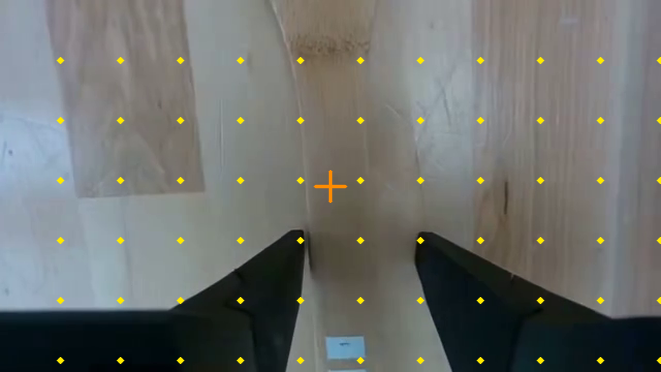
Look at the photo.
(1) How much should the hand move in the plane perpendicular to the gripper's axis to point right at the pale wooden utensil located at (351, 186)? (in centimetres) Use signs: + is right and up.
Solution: [-0.4, +2.1]
